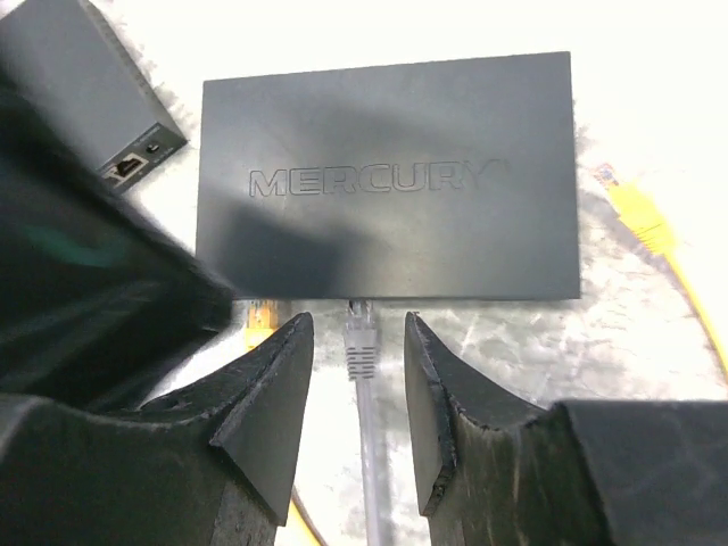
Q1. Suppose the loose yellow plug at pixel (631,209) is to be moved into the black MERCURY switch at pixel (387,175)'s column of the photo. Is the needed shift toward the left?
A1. Yes.

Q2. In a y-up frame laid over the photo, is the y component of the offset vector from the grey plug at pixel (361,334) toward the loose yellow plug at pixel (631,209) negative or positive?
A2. Positive.

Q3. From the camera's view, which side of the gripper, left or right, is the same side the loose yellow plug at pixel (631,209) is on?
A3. Right.

